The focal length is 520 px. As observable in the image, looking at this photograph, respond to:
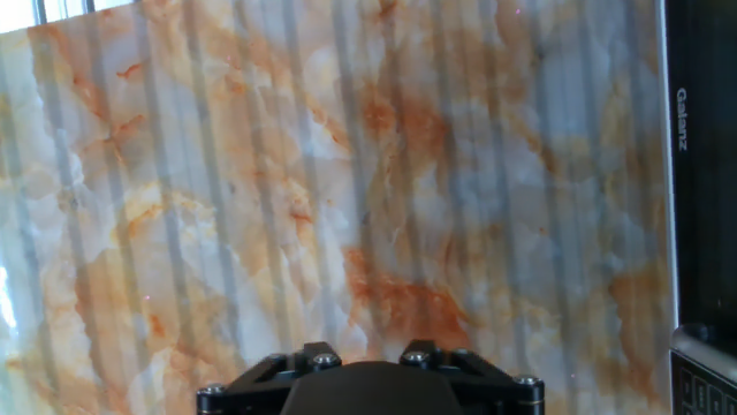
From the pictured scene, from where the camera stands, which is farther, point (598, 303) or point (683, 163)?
point (598, 303)

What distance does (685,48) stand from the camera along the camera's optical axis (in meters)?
0.390

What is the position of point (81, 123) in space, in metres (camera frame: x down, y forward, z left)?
(-0.076, 0.438, 0.245)

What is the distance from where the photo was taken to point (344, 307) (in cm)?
45.1

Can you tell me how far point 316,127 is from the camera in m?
0.441

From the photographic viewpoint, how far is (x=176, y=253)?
0.446m

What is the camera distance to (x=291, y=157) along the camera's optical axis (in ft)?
1.450

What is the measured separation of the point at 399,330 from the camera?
0.454m

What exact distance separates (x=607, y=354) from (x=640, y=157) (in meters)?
0.173

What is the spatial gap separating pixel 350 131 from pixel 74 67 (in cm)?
23.6

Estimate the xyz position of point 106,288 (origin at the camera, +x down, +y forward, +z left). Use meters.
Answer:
(0.063, 0.447, 0.228)

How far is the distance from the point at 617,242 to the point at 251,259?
0.316 m

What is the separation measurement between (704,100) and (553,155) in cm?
11.4

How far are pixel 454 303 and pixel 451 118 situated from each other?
6.29 inches

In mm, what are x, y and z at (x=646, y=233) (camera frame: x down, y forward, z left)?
(16, 452, -236)

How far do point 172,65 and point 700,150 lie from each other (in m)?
0.421

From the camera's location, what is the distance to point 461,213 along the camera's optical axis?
1.469ft

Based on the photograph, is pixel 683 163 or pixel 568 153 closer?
pixel 683 163

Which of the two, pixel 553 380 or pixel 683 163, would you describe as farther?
pixel 553 380

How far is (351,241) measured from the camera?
17.62 inches

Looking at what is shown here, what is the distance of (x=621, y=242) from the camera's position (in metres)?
0.452
